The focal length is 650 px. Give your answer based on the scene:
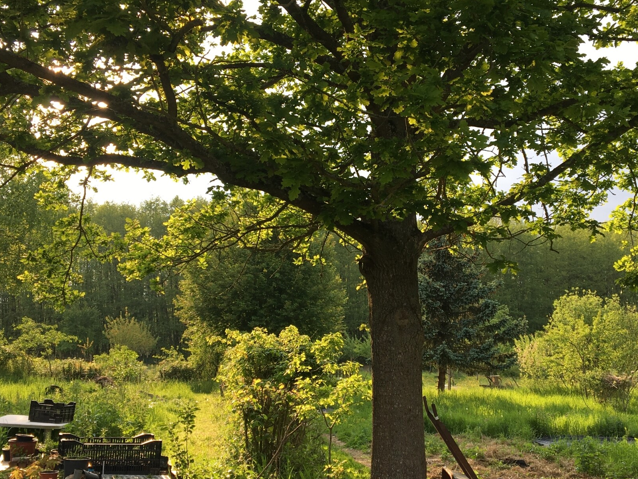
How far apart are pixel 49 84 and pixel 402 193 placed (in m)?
2.46

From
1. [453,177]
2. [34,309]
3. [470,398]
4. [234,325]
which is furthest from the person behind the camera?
[34,309]

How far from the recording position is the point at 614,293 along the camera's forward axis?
5466 centimetres

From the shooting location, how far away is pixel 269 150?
4533 millimetres

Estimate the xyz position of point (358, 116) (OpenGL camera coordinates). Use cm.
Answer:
(33, 101, -535)

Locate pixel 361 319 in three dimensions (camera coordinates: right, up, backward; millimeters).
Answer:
(3508, -6644, -53307)

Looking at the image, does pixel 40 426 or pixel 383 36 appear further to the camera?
pixel 40 426

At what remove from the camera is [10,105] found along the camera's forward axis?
5.34m

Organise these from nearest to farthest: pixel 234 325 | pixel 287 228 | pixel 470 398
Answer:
pixel 287 228 → pixel 470 398 → pixel 234 325

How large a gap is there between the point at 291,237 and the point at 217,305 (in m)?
16.2

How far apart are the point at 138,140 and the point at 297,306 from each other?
1651 cm

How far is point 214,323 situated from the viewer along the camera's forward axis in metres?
23.0

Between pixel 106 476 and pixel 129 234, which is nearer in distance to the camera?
pixel 106 476

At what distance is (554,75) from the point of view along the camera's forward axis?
410 cm

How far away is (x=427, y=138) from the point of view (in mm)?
4289

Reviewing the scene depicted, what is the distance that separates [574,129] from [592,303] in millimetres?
24476

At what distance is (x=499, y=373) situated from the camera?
37079 millimetres

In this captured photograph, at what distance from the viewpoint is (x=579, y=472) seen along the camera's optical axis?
9910 millimetres

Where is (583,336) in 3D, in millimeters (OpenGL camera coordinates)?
(8696, -3192, -20870)

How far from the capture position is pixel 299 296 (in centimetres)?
2278

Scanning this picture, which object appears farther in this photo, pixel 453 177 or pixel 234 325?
pixel 234 325

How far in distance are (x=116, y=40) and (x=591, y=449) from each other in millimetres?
10174

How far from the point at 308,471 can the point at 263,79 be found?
4845 mm
